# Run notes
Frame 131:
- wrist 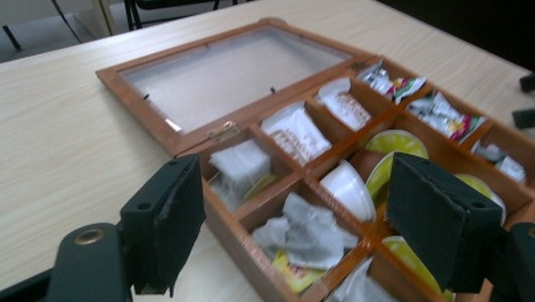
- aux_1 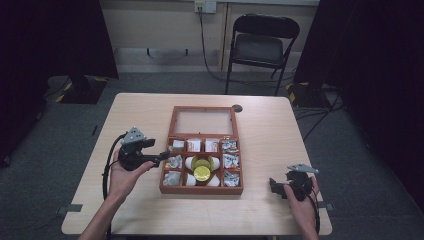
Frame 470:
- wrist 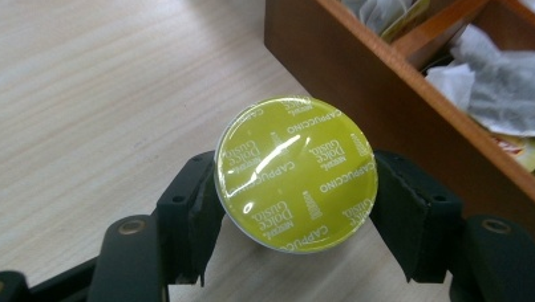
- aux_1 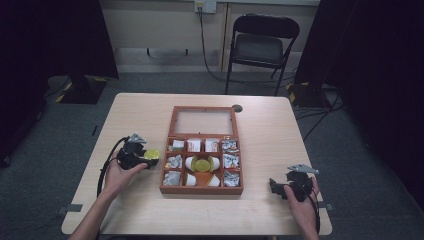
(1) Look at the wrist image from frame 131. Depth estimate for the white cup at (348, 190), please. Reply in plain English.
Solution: 20.7 centimeters from the camera.
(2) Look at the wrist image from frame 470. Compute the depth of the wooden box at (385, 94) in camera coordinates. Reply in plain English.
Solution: The wooden box at (385, 94) sits about 10.8 centimeters away.
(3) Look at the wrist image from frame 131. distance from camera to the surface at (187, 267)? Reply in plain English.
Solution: Maybe 20.7 centimeters.
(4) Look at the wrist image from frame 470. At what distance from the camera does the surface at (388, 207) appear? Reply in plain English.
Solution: Roughly 8.5 centimeters.
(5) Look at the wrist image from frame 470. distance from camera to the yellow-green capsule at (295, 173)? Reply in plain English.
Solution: 8.7 centimeters.
